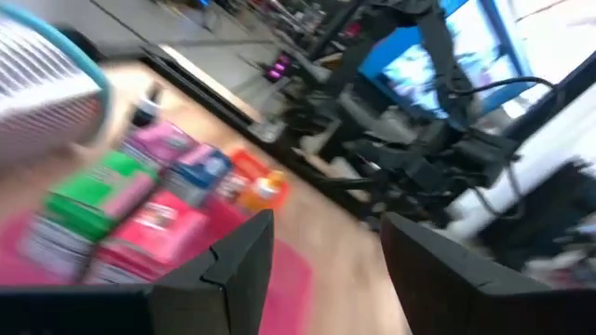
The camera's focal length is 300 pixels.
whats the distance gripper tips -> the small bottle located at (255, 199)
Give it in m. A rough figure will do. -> 0.30m
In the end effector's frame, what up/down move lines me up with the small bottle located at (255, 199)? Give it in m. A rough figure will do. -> down 0.12m
